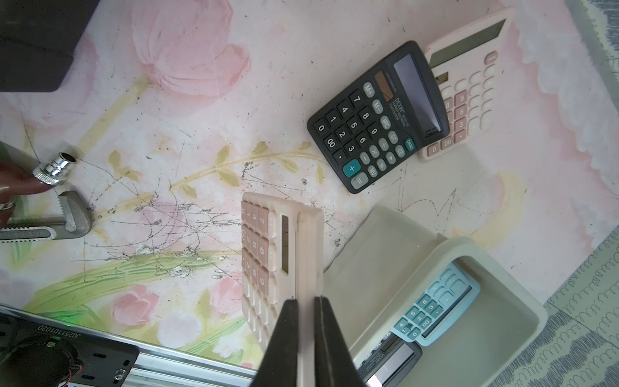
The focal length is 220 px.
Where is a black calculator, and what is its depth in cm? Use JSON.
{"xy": [385, 117], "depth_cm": 26.6}
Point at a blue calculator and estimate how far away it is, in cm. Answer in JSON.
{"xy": [452, 292], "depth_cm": 29.6}
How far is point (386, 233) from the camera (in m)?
0.274
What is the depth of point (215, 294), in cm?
32.0
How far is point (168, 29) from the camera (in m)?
0.216
